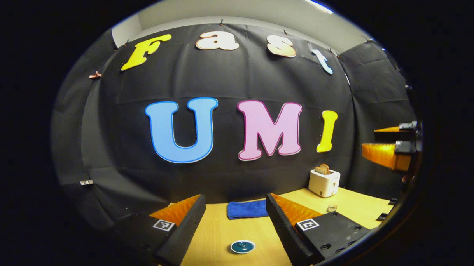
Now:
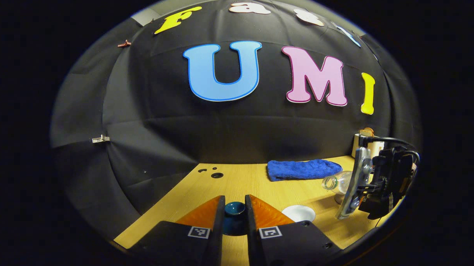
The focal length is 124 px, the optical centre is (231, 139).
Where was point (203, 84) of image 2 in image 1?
[164, 147]
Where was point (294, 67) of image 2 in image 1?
[248, 126]
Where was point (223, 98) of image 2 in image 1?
[182, 160]
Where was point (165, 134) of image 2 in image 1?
[138, 182]
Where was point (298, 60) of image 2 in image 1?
[252, 117]
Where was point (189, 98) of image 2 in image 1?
[155, 155]
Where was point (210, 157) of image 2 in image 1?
[179, 198]
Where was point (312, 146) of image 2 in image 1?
[265, 189]
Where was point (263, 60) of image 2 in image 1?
[218, 120]
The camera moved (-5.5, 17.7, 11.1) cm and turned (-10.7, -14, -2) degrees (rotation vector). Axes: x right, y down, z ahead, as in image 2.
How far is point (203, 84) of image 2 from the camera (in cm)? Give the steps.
Match in image 1: (164, 147)
Lens distortion: too large to triangulate
Depth ≈ 45.8 cm
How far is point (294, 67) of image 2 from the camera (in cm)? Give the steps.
Match in image 1: (248, 126)
Lens distortion: too large to triangulate
Depth ≈ 39.5 cm
